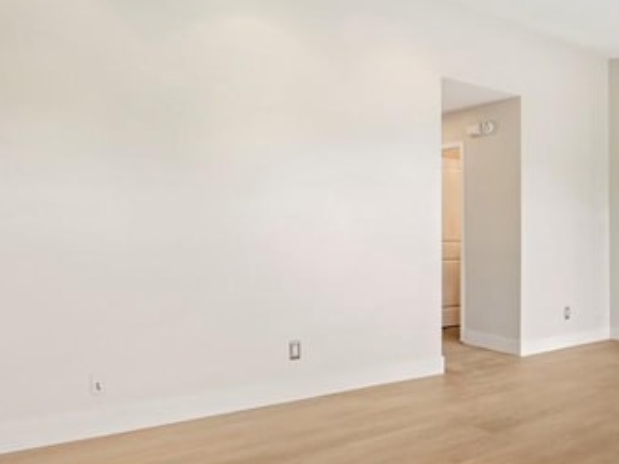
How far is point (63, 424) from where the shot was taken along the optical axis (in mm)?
3366

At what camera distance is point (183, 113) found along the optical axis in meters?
3.69

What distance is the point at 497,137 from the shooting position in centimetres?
547

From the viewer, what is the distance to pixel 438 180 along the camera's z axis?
471 centimetres

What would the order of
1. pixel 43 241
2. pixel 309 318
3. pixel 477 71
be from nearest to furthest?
pixel 43 241 → pixel 309 318 → pixel 477 71

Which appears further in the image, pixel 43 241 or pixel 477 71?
pixel 477 71

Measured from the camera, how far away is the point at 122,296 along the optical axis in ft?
11.5

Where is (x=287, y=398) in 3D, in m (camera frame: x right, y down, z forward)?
(-0.13, 1.15, 3.98)

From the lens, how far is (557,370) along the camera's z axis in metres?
4.60

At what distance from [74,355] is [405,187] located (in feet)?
8.42

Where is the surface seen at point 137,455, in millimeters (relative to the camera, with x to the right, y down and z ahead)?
(-873, 1174, 3144)

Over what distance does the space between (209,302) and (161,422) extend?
2.50 ft

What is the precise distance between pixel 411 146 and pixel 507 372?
2.07 meters

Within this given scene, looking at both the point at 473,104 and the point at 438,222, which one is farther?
the point at 473,104

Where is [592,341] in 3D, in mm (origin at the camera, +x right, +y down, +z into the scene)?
(3050, 1180, 5701)

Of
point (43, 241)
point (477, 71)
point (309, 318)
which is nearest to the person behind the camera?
point (43, 241)

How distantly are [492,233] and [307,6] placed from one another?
283cm

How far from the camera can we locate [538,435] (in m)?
3.13

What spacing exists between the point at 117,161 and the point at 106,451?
1.60 meters

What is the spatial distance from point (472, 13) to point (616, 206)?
2.74 metres

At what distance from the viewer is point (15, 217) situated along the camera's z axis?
3289 mm

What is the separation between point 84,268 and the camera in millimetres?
3430

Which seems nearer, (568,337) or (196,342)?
(196,342)
